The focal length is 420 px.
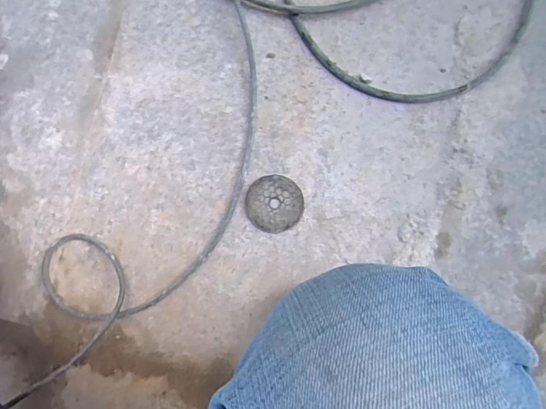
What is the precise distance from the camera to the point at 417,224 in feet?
1.678

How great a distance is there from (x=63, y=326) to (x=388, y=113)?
1.599 feet

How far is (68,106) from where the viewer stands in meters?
0.504

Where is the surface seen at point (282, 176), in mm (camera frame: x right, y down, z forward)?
(11, -34, 507)

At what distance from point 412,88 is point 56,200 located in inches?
17.77

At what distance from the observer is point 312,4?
483mm

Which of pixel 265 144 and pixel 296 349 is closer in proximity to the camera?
pixel 296 349

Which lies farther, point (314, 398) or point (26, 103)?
point (26, 103)

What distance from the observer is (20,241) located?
52.4 cm

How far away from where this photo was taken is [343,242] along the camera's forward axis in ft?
1.699

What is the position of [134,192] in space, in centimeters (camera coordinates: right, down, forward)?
(-17.0, -1.5, 51.5)

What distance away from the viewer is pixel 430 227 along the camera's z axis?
510 mm

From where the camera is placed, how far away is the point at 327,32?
485 millimetres

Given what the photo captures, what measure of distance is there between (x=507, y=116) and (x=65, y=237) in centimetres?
55.3

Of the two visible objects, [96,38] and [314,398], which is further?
[96,38]

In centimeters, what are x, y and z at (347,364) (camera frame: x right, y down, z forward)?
(2.3, 5.0, 13.0)

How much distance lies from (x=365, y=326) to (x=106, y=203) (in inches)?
17.59

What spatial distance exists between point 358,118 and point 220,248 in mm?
231

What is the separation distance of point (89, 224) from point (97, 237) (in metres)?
0.019

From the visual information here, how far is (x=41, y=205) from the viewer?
51.8 centimetres

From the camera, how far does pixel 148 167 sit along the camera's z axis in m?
0.511
